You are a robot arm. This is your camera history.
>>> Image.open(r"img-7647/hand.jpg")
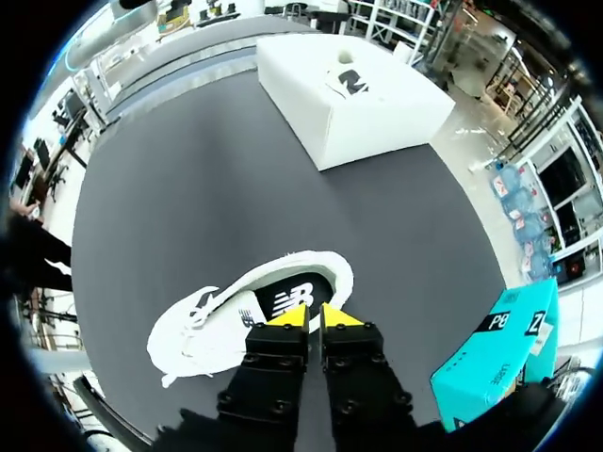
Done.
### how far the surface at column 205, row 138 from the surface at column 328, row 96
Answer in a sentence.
Between the surface at column 205, row 138 and the surface at column 328, row 96, the distance is 28.0 cm.

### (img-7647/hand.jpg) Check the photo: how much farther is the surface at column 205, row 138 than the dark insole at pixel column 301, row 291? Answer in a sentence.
The range offset of the surface at column 205, row 138 beyond the dark insole at pixel column 301, row 291 is 11.5 cm.

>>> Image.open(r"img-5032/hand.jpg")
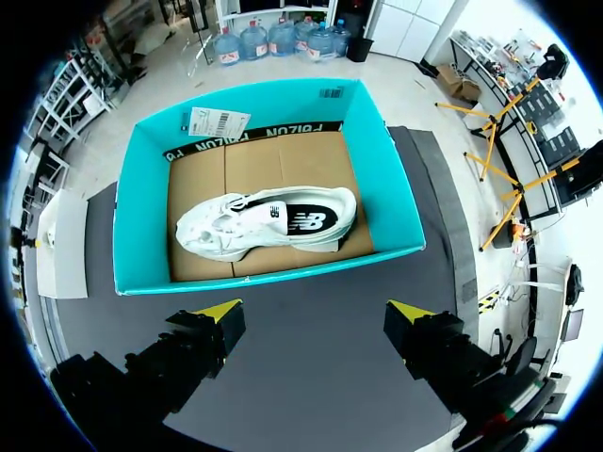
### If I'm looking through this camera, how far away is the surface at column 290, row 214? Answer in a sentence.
The surface at column 290, row 214 has a depth from the camera of 30.4 cm.

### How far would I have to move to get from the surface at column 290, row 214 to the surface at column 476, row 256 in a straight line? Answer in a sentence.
The direct distance between the surface at column 290, row 214 and the surface at column 476, row 256 works out to 166.1 cm.

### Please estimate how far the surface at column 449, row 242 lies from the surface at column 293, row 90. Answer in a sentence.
Taking depth into account, the surface at column 449, row 242 and the surface at column 293, row 90 are 44.2 cm apart.

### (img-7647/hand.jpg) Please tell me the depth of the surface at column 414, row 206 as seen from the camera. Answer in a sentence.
From where the picture was taken, the surface at column 414, row 206 is about 32.6 cm away.

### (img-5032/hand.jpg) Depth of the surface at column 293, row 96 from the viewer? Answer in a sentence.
By my estimate, the surface at column 293, row 96 is 27.2 cm from the camera.

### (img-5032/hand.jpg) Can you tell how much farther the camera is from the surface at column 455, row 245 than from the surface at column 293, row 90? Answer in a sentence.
Subtracting the depth of the surface at column 293, row 90 from that of the surface at column 455, row 245 gives 12.2 cm.

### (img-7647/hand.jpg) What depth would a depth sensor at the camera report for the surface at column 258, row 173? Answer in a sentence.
The distance from the camera to the surface at column 258, row 173 is 31.4 cm.

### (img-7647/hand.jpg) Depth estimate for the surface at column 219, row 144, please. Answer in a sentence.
The camera's distance to the surface at column 219, row 144 comes out to 33.0 cm.

